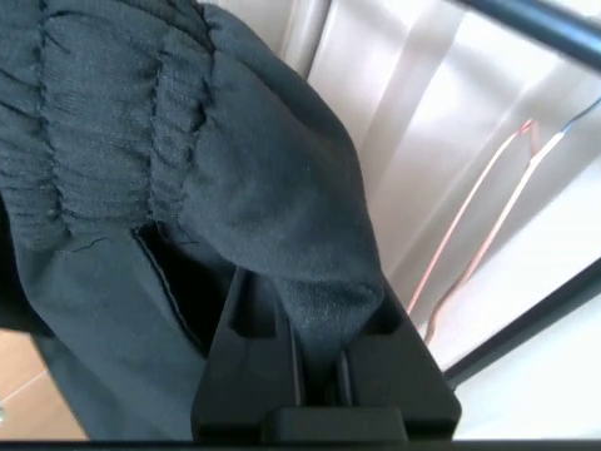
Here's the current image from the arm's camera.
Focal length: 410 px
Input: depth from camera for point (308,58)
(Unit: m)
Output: 0.709 m
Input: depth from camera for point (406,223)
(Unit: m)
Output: 0.792 m
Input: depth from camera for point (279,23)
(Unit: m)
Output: 0.720 m
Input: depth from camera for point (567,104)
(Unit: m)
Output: 0.508 m
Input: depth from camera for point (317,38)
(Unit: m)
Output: 0.682 m
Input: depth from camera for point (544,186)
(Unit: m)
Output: 0.567 m
